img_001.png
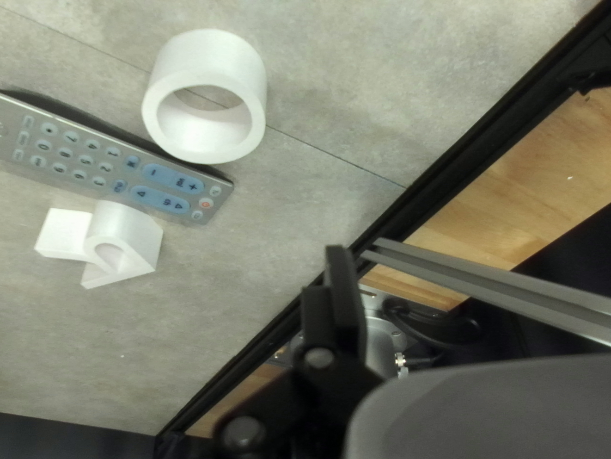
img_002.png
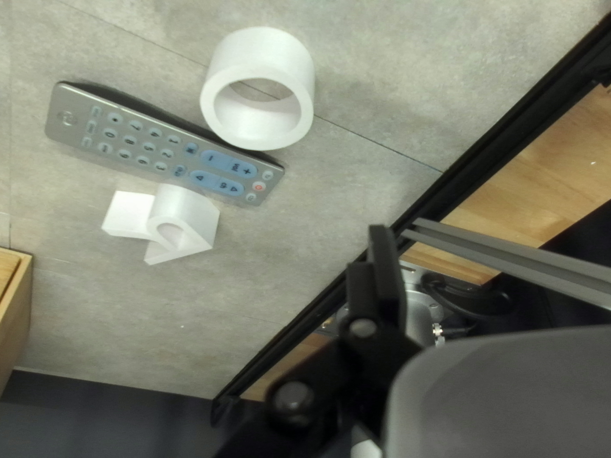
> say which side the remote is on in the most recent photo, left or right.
Left.
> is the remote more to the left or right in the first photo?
Left.
